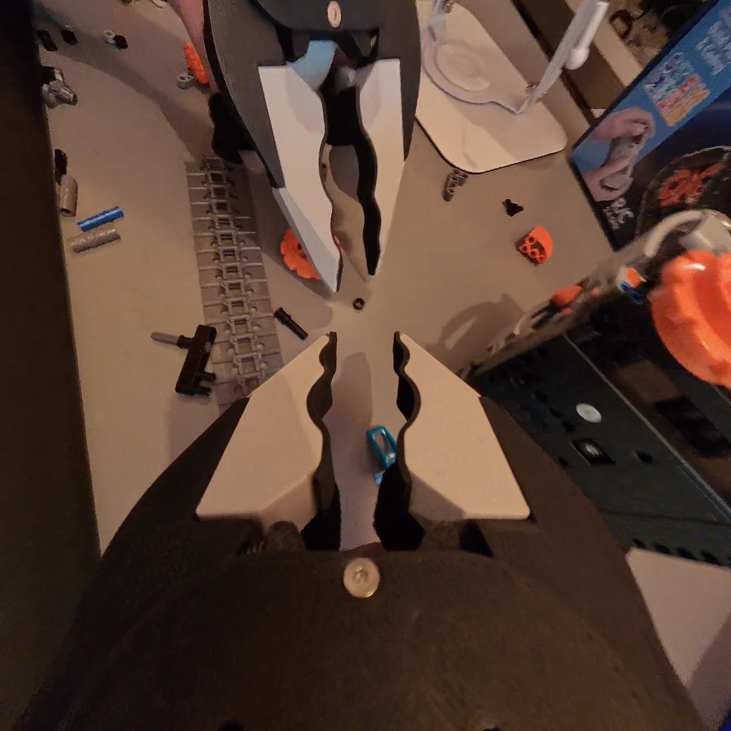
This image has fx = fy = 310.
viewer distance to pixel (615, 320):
4 in.
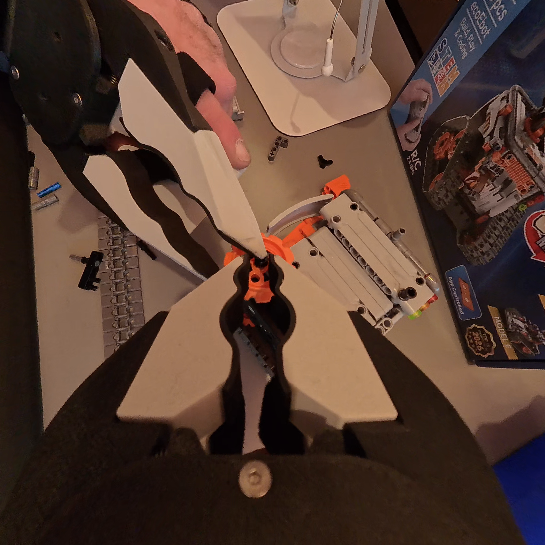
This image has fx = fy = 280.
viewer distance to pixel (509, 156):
9 in.
